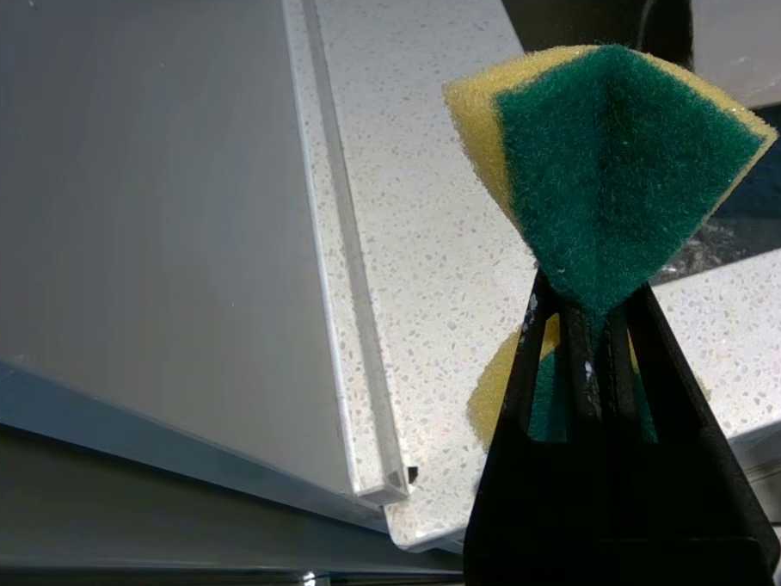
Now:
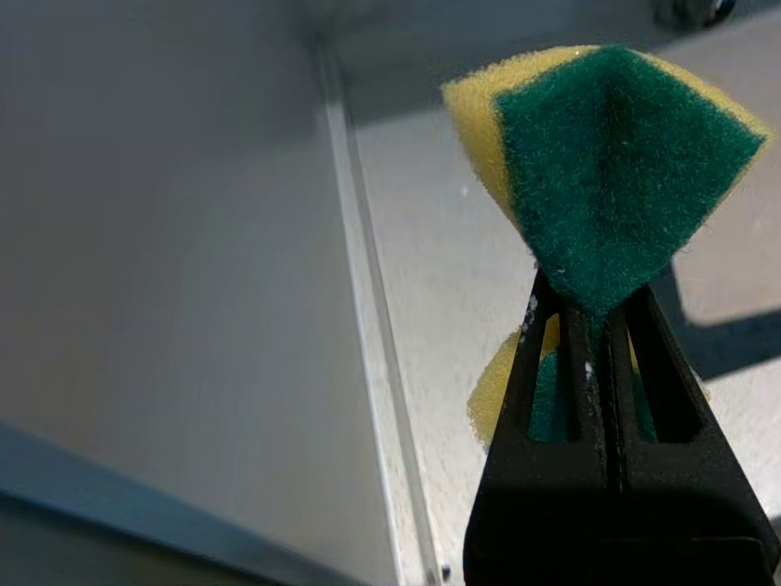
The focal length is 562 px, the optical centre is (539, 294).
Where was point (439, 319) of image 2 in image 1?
[410, 192]
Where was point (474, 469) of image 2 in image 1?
[448, 359]
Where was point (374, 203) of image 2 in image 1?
[334, 61]
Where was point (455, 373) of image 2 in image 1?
[427, 252]
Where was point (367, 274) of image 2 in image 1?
[321, 133]
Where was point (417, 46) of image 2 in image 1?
out of view
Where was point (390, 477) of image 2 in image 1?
[345, 363]
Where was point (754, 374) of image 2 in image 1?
[777, 257]
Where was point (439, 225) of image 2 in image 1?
[411, 87]
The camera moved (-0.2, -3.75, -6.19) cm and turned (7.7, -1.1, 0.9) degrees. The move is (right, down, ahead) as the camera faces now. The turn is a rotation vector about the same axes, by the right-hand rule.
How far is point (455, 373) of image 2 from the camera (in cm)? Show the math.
In image 1: (427, 252)
Lens distortion: small
Corrected for the turn = (427, 252) rotated by (-7.7, 1.1, -0.9) degrees = (438, 329)
Shift in y = 329 - 373 = -44 px
Pixels from centre = 329 - 294 = 35 px
Depth = (focal length · move down - pixels from centre · move ahead) / shift = (562 · (-3.75) - 35 · (-6.19)) / (-44) = (-2107.5 - (-216.65)) / (-44) = -1890.85 / (-44) = 43.0 cm
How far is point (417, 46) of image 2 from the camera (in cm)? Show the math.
In image 1: out of view, so can't triangulate
Depth by eye ≈ 66.3 cm
